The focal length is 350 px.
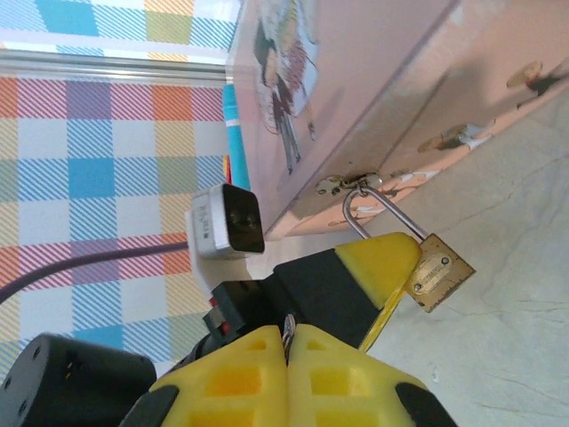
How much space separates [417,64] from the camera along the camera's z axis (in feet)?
0.36

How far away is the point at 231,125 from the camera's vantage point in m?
0.61

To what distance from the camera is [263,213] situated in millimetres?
274

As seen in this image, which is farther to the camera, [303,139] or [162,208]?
[162,208]

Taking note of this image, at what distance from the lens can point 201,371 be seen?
69 millimetres

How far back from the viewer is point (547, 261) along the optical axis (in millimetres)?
157

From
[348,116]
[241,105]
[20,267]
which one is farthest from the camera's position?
[20,267]

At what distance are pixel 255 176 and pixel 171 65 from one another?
0.64 meters

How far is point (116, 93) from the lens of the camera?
2.551 feet

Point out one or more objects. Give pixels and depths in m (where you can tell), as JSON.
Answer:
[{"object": "padlock", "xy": [439, 272], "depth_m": 0.163}, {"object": "pink tin", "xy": [356, 89], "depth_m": 0.141}, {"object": "key", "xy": [287, 323]}]

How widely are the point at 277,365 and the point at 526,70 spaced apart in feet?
0.44

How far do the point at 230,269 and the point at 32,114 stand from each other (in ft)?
2.45

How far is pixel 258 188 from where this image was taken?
0.933ft

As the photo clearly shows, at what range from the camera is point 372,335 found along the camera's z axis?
0.540 ft

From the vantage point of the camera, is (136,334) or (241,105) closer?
(241,105)

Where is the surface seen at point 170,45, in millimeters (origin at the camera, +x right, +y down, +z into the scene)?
(-237, -363, 746)

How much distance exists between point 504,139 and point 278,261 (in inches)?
15.06

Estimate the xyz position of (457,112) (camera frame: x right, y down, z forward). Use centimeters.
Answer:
(7.3, -4.2, 14.3)
